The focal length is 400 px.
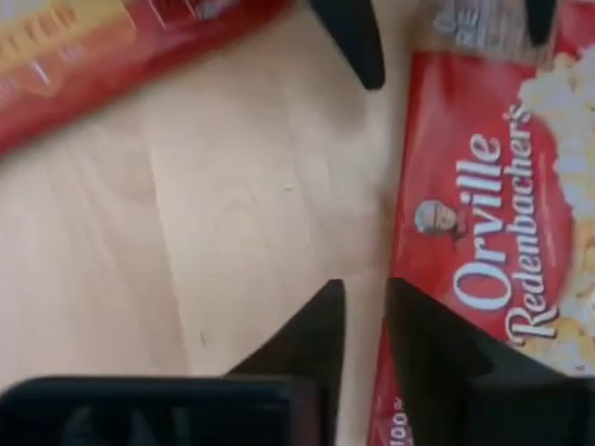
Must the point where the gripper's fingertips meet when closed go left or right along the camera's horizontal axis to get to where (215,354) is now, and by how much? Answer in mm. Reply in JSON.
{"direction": "left", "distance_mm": 44}

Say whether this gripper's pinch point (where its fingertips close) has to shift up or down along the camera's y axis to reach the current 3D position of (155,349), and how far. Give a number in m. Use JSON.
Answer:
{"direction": "down", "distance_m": 0.021}

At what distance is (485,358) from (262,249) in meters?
0.080

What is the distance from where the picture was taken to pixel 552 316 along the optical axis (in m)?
0.122

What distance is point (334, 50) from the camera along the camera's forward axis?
13.2 cm

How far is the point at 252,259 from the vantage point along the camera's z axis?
128 millimetres

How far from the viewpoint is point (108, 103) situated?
0.431 ft

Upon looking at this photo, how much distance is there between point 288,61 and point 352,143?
34 millimetres

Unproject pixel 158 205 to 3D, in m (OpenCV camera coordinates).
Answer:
(-0.043, -0.006, 0.130)

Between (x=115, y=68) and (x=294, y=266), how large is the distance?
82 mm

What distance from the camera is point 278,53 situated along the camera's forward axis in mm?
132

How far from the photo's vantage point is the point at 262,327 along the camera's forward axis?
5.02 inches

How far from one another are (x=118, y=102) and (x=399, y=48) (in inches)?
3.65

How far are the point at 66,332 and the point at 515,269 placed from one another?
5.58 inches

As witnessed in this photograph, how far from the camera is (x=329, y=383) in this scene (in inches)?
2.36

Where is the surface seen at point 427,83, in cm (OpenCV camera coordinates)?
(4.2, -4.5, 12.8)

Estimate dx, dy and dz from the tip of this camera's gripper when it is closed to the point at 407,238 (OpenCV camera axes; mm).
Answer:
(16, -14, 16)

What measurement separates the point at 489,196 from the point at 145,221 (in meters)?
0.109

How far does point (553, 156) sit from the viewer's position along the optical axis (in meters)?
0.127

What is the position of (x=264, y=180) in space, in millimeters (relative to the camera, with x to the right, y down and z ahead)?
(-10, -14, 130)

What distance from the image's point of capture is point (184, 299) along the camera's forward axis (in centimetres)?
12.8

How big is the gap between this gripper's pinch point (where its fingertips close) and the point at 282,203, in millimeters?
40
